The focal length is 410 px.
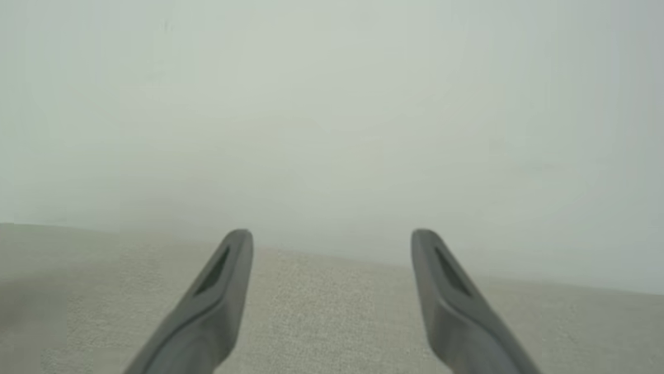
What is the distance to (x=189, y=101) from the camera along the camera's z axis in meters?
0.64

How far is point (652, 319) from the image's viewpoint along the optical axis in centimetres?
36.1

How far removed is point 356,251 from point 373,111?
229 millimetres

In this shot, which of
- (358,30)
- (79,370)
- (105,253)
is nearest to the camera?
(79,370)

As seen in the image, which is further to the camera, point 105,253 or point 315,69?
point 315,69

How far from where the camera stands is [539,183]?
1.844 ft

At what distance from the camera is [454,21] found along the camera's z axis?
0.52m

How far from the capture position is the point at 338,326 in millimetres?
345

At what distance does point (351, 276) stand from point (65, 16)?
1.980ft

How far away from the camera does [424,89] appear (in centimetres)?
55.4

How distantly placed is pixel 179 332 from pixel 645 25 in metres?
0.60

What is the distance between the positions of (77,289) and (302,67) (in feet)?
1.29

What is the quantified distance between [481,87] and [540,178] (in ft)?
0.50

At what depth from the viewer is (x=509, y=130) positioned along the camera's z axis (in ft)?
1.79

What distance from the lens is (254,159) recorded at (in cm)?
64.7

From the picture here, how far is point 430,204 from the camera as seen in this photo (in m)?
0.61

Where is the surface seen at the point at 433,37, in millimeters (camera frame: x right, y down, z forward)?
(129, -191, 529)

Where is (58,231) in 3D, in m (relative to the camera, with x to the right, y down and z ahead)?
(-0.381, 0.062, 0.549)

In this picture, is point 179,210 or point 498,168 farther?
point 179,210

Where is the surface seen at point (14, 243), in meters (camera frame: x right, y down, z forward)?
(-0.418, 0.074, 0.511)

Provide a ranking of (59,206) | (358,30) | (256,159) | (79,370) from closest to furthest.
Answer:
(79,370)
(358,30)
(256,159)
(59,206)

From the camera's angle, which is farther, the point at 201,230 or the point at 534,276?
the point at 201,230

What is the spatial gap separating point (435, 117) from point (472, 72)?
7.3 centimetres
